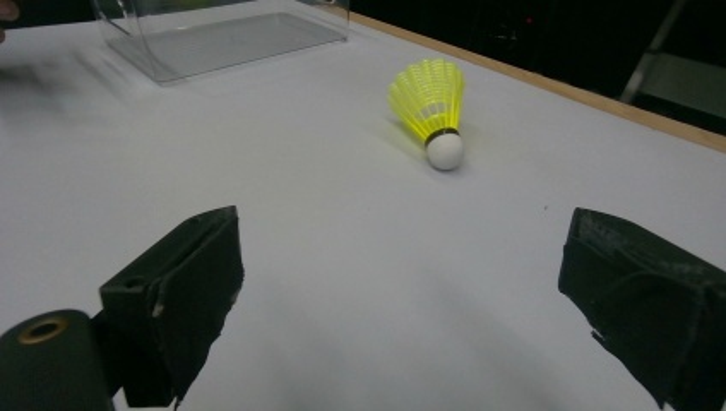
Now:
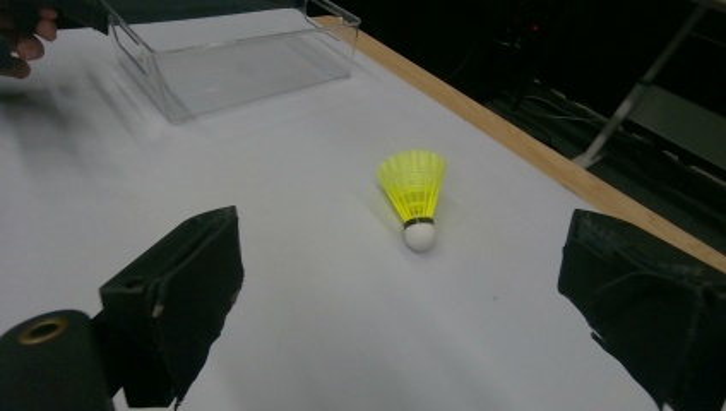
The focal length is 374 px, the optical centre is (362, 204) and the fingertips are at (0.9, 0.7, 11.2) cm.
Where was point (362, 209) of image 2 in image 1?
[375, 140]
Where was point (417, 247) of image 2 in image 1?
[443, 165]
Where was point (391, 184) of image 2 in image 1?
[405, 103]
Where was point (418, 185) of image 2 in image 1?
[436, 96]
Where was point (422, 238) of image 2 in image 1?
[448, 151]
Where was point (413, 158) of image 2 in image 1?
[426, 68]
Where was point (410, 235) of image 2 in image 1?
[433, 150]
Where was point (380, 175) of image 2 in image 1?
[392, 98]
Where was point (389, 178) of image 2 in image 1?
[402, 97]
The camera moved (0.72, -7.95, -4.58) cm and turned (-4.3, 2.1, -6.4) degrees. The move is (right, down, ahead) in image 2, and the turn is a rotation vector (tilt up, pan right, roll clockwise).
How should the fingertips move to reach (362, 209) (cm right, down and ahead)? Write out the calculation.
In image 1: (375, 140)
Lens distortion: small
With the camera's turn undone = (375, 140) rotated by (4.3, -2.1, 6.4) degrees = (370, 112)
Disparity in y = 112 - 209 = -97 px
Pixels from centre = 112 - 204 = -92 px
Depth = (focal length * move down - pixels from centre * move ahead) / disparity = (374 * (-7.95) - (-92) * (-4.58)) / (-97) = (-2973.3 - 421.36) / (-97) = -3394.66 / (-97) = 35.0 cm
Right of the camera = (x - centre x) * depth / focal length = (362 - 362) * 35.0 / 374 = 0.0 cm
Down from the camera = (y - centre y) * depth / focal length = (209 - 204) * 35.0 / 374 = 0.5 cm
From the fingertips = (right, down, depth) - fingertips = (0.0, 0.5, 35.0) - (0.9, 0.7, 11.2) = (-0.9, -0.2, 23.8) cm
Would the fingertips close on that exact spot? no
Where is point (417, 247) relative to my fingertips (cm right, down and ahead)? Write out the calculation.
In image 1: (443, 165)
Lens distortion: small
With the camera's turn undone = (443, 165) rotated by (4.3, -2.1, 6.4) degrees = (435, 145)
Disparity in y = 145 - 247 = -102 px
Pixels from centre = 145 - 204 = -59 px
Depth = (focal length * move down - pixels from centre * move ahead) / disparity = (374 * (-7.95) - (-59) * (-4.58)) / (-102) = (-2973.3 - 270.22) / (-102) = -3243.52 / (-102) = 31.8 cm
Right of the camera = (x - centre x) * depth / focal length = (417 - 362) * 31.8 / 374 = 4.7 cm
Down from the camera = (y - centre y) * depth / focal length = (247 - 204) * 31.8 / 374 = 3.7 cm
From the fingertips = (right, down, depth) - fingertips = (4.7, 3.7, 31.8) - (0.9, 0.7, 11.2) = (3.8, 3.0, 20.6) cm
Would the fingertips close on that exact spot? no
